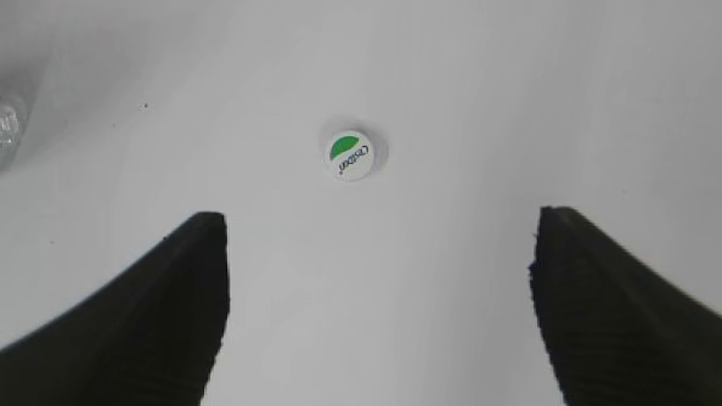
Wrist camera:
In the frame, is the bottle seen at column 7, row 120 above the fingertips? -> yes
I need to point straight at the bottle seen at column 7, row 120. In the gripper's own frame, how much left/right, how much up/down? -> left by 21 cm, down by 7 cm
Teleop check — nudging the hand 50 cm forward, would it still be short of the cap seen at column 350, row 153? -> no
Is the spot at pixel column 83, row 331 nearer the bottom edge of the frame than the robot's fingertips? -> yes
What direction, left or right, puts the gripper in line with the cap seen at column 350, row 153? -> left
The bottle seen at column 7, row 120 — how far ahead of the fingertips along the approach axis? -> roughly 22 cm
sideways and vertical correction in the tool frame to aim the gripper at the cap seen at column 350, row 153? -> left by 2 cm, down by 8 cm
